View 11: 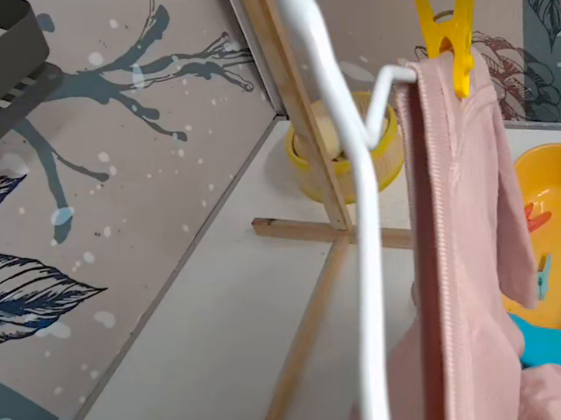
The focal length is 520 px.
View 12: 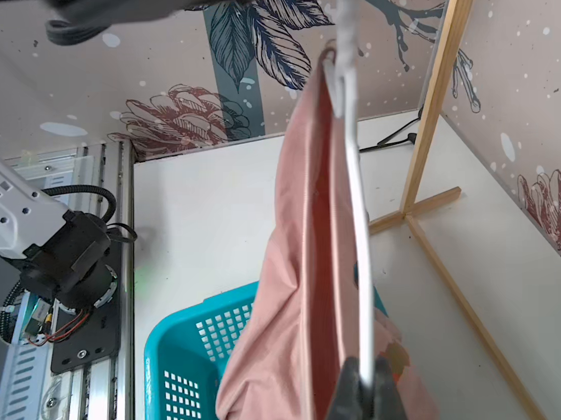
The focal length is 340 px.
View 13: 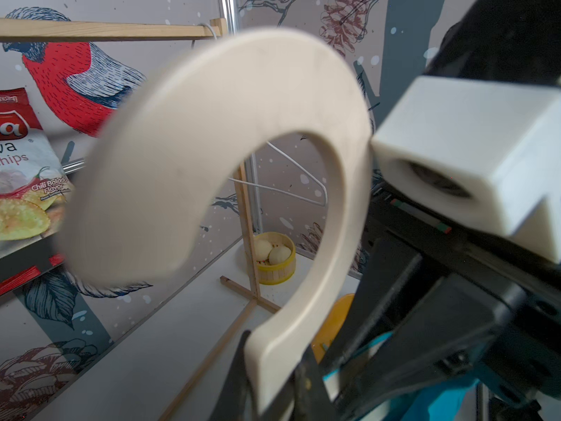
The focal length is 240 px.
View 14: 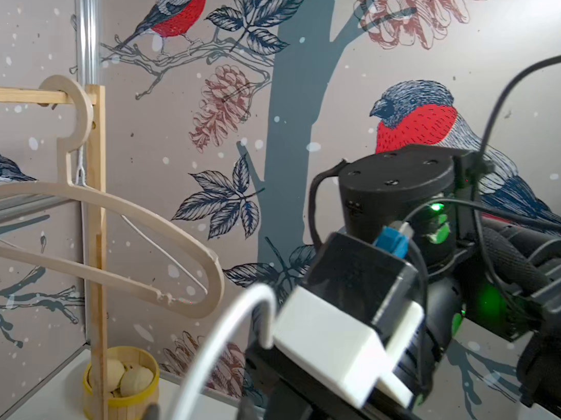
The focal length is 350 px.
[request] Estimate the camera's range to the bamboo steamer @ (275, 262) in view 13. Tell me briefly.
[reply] Approximately 29 in.
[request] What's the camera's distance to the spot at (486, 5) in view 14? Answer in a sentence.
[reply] That's 24 in.
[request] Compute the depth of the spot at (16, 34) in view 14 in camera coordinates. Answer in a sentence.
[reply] I'd say 21 in.
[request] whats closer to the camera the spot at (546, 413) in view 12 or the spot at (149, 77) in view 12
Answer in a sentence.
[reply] The spot at (546, 413) in view 12 is closer to the camera.
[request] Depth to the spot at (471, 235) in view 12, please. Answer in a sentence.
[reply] Its depth is about 23 in.
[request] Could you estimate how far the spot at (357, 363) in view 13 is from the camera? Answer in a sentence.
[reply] I'd say 4 in.
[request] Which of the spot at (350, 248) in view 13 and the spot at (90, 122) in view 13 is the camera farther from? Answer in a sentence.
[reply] The spot at (90, 122) in view 13 is further away.
